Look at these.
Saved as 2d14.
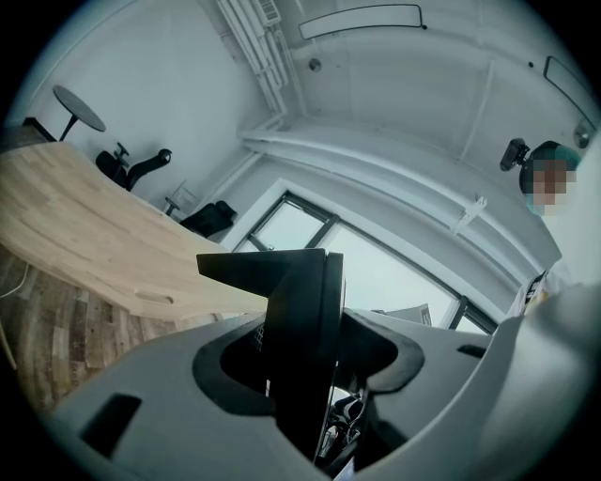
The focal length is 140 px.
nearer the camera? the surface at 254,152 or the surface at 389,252 the surface at 389,252
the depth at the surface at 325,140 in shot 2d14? 1.18 m
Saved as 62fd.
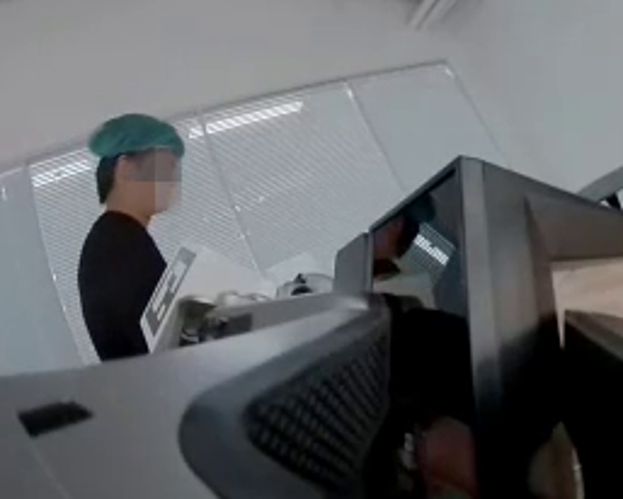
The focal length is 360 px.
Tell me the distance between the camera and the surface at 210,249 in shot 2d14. 0.91 m
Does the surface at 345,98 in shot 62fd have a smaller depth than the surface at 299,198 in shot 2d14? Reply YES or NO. NO
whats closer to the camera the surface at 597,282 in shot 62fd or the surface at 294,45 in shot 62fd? the surface at 597,282 in shot 62fd
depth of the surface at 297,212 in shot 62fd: 2.40 m
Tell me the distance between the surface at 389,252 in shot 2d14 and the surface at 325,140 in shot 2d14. 1.30 m
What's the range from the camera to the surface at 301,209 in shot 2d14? 1.93 m
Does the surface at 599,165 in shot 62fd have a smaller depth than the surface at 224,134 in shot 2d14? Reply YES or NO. NO
